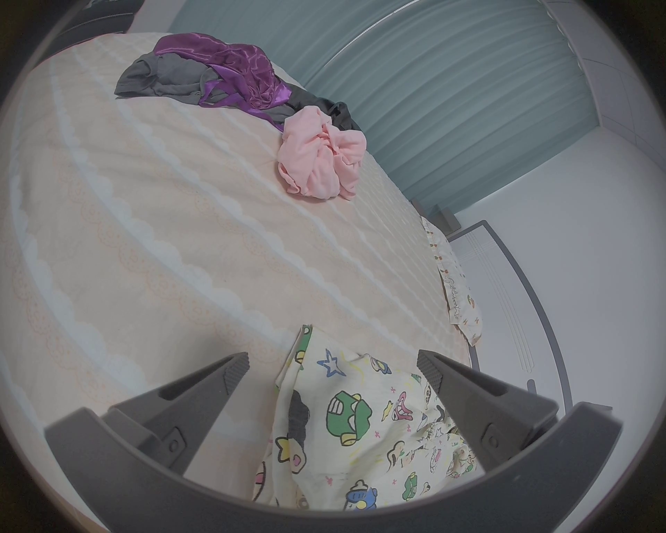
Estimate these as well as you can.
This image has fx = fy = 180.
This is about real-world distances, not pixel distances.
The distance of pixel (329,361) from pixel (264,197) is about 0.187 meters.
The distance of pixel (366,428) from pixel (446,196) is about 1.797 meters.
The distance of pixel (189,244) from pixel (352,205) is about 0.318 meters.
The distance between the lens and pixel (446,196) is 1.396 meters.
